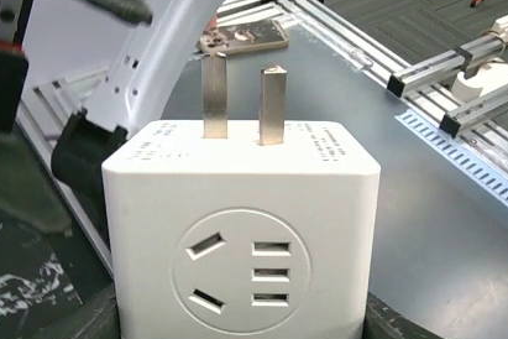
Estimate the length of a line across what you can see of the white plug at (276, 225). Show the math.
Physical span ≈ 5.8 cm
Edge pixels: (109, 225), (373, 225)
Apparent span = 373 - 109 = 264 px
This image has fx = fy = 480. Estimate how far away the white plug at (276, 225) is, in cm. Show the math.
Depth = focal length * physical span / apparent span = 480 * 5.8 / 264 = 10.5 cm
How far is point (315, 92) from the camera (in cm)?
75.1
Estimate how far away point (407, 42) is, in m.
2.382
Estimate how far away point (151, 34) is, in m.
0.439
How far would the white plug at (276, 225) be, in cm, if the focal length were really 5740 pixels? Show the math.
Depth = focal length * physical span / apparent span = 5740 * 5.8 / 264 = 126.1 cm
